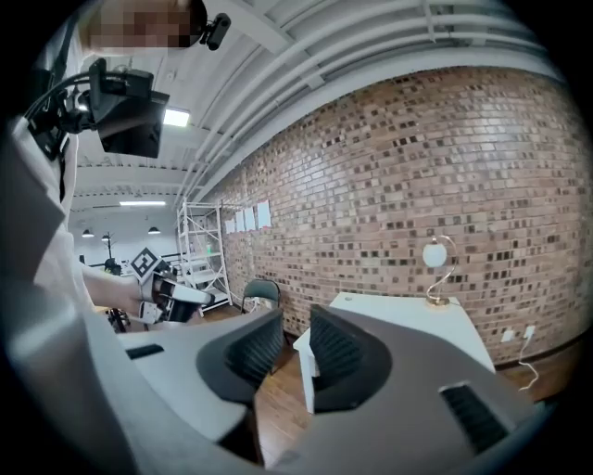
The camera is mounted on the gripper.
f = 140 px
Q1. Depth of pixel (x=256, y=185) from the viewer, in feet? Round it.
A1. 5

Q2. Can you tell how far pixel (x=335, y=227) is from the camera, in feet? Round it.
A2. 4

Q3. 2.7 feet: is pixel (x=207, y=133) farther than that from the camera? Reply YES or NO.
A3. YES

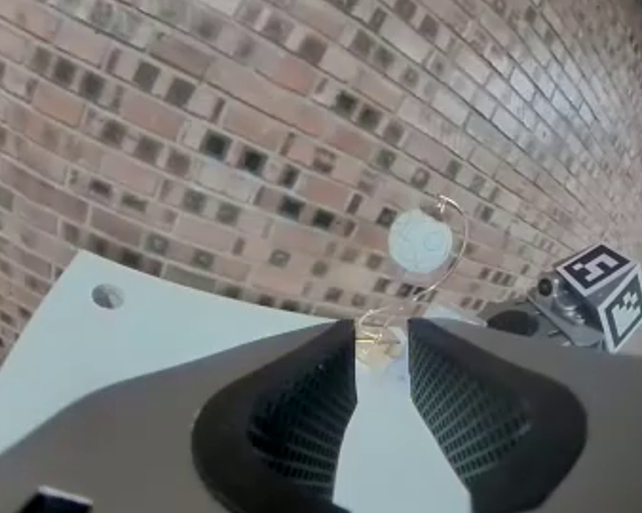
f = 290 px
Q4. Depth of pixel (x=382, y=181) from the viewer, in feet? Round it.
A4. 2

Q5. 0.8 feet: is pixel (x=392, y=101) farther than that from the camera? Reply YES or NO.
A5. YES

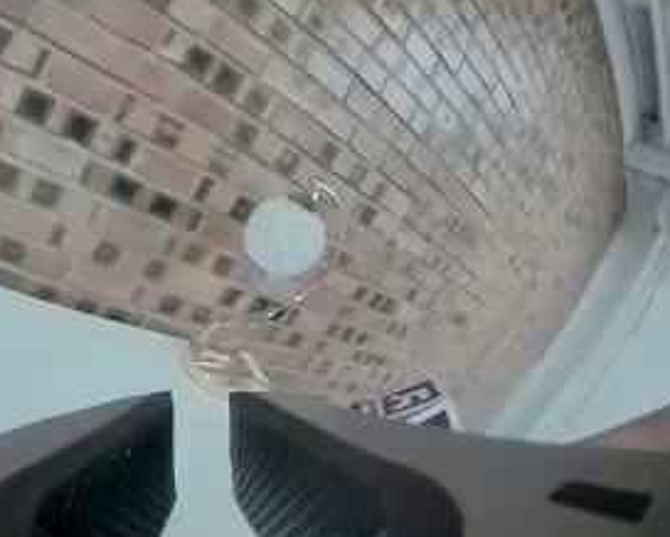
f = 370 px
Q6. Depth of pixel (x=158, y=153) from the viewer, in feet? Round it.
A6. 2

Q7. 2.4 feet: is pixel (x=220, y=13) farther than that from the camera? Reply YES or NO.
A7. NO

